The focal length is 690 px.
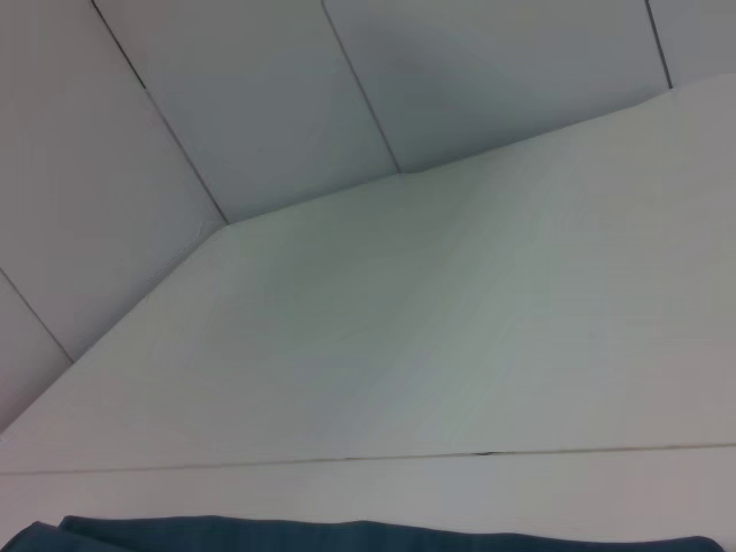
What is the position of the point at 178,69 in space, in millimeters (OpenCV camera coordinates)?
(-318, -342, 1144)

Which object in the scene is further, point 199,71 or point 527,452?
point 199,71

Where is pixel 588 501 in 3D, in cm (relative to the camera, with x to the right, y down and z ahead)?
(11.9, 12.4, 39.1)

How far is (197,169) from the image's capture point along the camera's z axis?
4.135ft

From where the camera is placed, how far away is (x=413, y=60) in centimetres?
96.7

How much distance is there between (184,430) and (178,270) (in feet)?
1.813

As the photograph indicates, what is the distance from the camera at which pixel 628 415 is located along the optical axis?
432 millimetres

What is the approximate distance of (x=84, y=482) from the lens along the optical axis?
0.687 metres

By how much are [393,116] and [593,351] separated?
619 mm

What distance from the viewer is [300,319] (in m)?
0.782

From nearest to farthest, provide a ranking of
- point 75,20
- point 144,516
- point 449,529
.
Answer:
point 449,529 → point 144,516 → point 75,20

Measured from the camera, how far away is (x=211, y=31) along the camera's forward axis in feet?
3.527

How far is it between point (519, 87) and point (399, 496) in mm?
637

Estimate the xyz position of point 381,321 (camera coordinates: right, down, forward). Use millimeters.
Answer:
(7, 42, 689)

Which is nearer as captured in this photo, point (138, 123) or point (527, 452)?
point (527, 452)

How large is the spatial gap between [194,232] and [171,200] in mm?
71

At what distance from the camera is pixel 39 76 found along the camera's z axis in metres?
1.048

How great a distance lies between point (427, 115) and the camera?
39.63 inches

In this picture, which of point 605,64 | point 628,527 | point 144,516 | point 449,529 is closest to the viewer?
point 628,527

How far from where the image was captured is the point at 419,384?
1.849ft

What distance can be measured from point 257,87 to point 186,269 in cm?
32.1

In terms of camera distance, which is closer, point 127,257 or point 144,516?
point 144,516

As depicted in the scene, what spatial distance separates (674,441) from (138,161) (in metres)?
1.001
